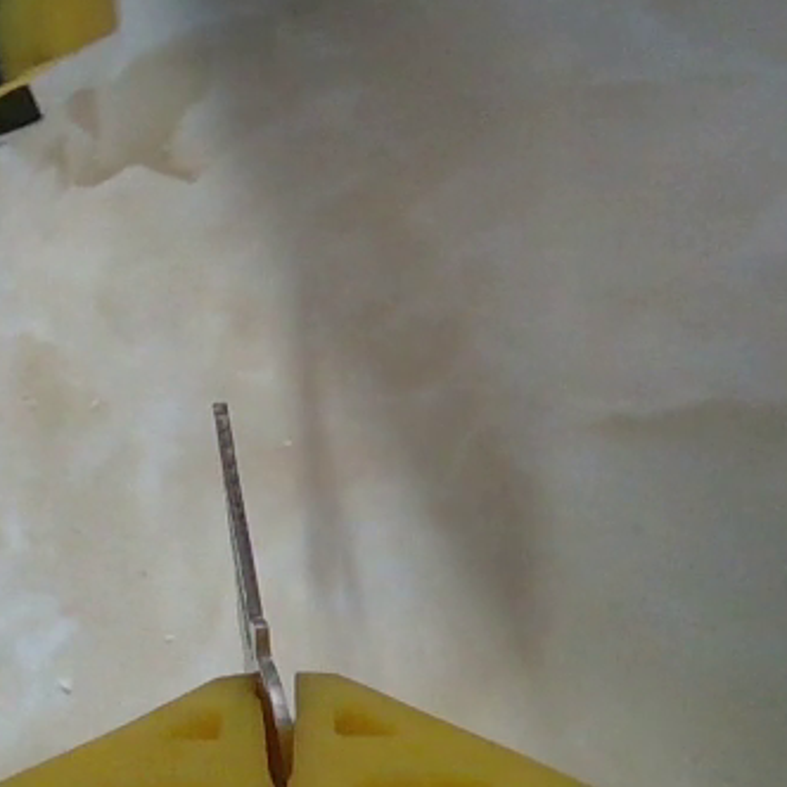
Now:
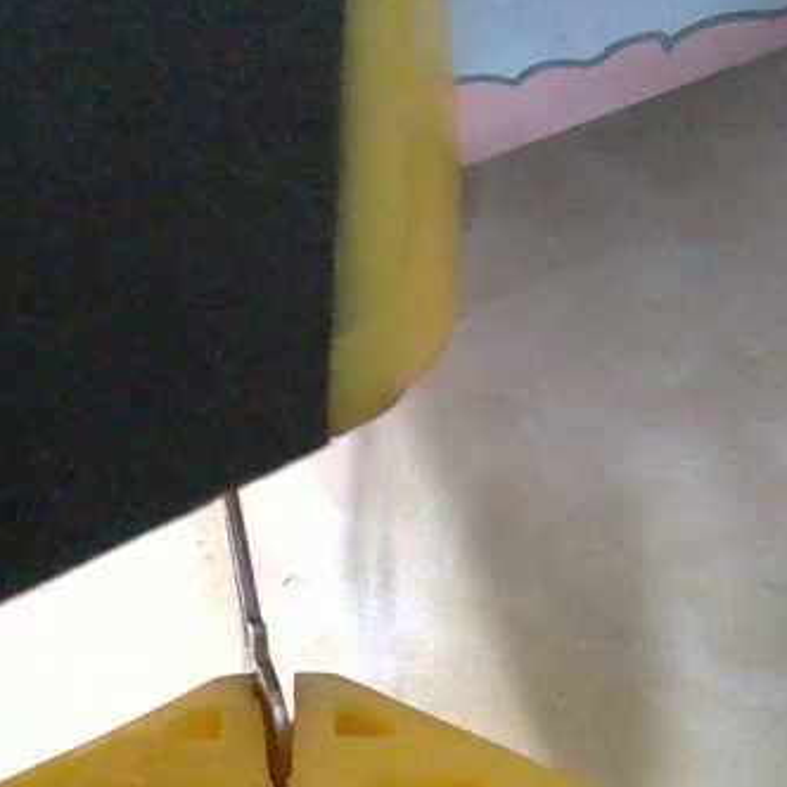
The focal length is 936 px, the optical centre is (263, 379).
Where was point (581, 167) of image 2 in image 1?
[280, 32]
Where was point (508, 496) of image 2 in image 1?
[245, 302]
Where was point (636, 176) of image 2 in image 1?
[318, 33]
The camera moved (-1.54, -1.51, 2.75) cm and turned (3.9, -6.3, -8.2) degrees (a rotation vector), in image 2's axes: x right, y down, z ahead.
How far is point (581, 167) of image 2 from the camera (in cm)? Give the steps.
Same point in image 1: (280, 32)
Lens distortion: small
With the camera's turn undone = (280, 32) rotated by (-3.9, 6.3, 8.2) degrees = (426, 112)
Shift in x = 426 - 581 = -155 px
Pixels from centre = 426 - 263 = 163 px
Depth = (focal length * move right - pixels from centre * move ahead) / shift = (936 * (-1.54) - 163 * 2.75) / (-155) = (-1441.44 - 448.25) / (-155) = -1889.69 / (-155) = 12.2 cm
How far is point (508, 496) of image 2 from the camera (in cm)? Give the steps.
Same point in image 1: (245, 302)
Lens distortion: small
With the camera's turn undone = (245, 302) rotated by (-3.9, 6.3, 8.2) degrees = (354, 371)
Shift in x = 354 - 508 = -154 px
Pixels from centre = 354 - 263 = 91 px
Depth = (focal length * move right - pixels from centre * move ahead) / shift = (936 * (-1.54) - 91 * 2.75) / (-154) = (-1441.44 - 250.25) / (-154) = -1691.69 / (-154) = 11.0 cm
